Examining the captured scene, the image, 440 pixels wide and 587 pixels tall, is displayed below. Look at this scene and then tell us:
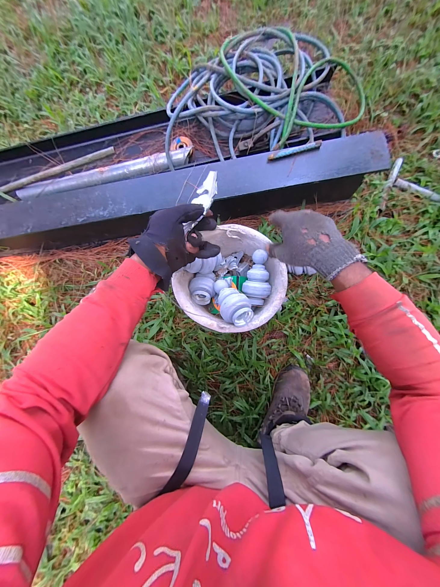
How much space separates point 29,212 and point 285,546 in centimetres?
79.8

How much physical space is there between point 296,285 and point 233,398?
39.7 centimetres

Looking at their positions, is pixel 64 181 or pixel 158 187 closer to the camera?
pixel 158 187

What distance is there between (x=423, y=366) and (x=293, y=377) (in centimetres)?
37.9

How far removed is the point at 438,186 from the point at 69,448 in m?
1.08

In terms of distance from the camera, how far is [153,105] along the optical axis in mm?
730

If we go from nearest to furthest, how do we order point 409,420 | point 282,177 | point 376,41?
point 409,420 → point 282,177 → point 376,41

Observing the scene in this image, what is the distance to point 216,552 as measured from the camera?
7.46 inches

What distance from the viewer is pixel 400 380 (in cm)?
27.5

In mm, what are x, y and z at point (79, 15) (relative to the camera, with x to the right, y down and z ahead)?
(-565, -1116, 801)

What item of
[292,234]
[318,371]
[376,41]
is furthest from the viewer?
[376,41]

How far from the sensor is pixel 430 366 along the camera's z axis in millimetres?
240

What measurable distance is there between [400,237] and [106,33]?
1.32 metres

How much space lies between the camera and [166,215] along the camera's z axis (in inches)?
12.15

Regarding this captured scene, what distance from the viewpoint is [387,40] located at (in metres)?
0.68

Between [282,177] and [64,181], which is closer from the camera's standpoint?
[282,177]

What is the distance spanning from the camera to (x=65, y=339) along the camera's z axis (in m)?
0.23

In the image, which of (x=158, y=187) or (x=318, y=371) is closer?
(x=158, y=187)

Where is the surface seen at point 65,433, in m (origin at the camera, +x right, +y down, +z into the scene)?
(-0.167, 0.150, 0.215)

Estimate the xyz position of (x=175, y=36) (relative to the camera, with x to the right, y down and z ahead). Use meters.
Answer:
(-0.176, -1.009, 0.784)

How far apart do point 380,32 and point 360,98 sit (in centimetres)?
33.1

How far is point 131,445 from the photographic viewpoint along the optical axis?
0.951ft

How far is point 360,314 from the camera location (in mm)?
290
